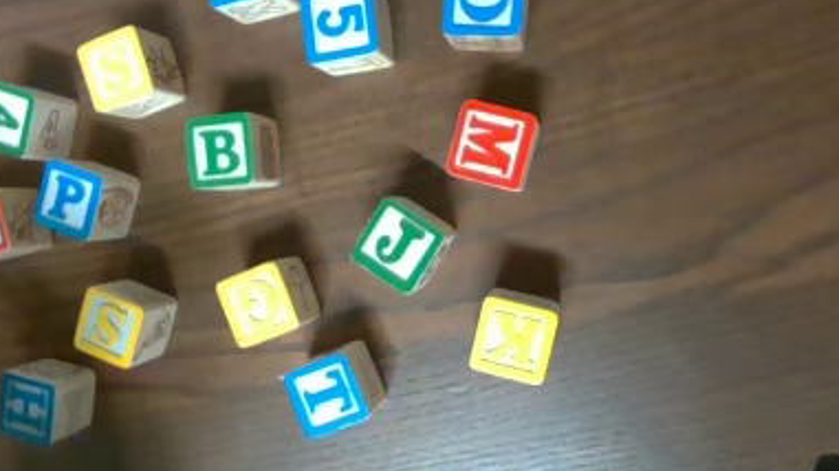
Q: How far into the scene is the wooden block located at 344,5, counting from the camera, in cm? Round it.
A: The wooden block located at 344,5 sits 28 cm from the camera.
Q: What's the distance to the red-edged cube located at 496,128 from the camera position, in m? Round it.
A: The red-edged cube located at 496,128 appears at a camera distance of 0.28 m.
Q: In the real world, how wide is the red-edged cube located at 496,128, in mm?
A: The physical width of the red-edged cube located at 496,128 comes out to 31 mm.
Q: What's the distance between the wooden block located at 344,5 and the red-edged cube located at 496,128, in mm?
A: The straight-line distance between the wooden block located at 344,5 and the red-edged cube located at 496,128 is 79 mm.
